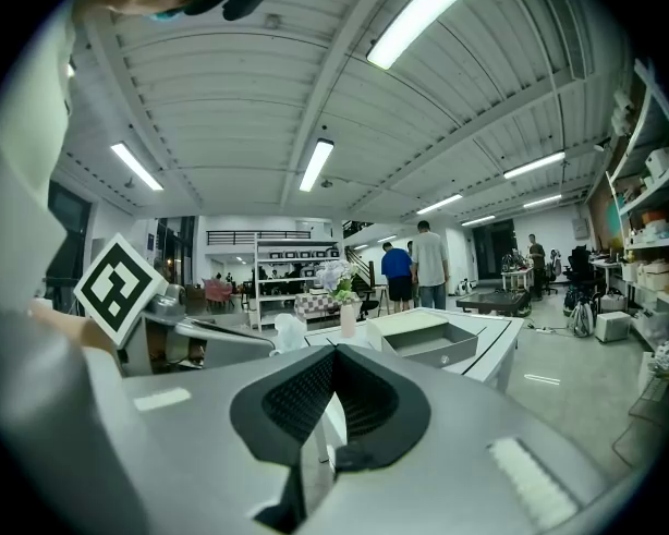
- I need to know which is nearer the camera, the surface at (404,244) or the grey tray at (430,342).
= grey tray at (430,342)
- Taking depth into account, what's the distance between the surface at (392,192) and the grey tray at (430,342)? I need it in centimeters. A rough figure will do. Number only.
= 367
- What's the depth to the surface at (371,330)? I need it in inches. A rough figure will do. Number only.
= 20
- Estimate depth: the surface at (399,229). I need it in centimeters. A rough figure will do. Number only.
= 498
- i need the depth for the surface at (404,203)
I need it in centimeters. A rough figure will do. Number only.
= 398
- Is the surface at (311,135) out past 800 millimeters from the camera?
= yep
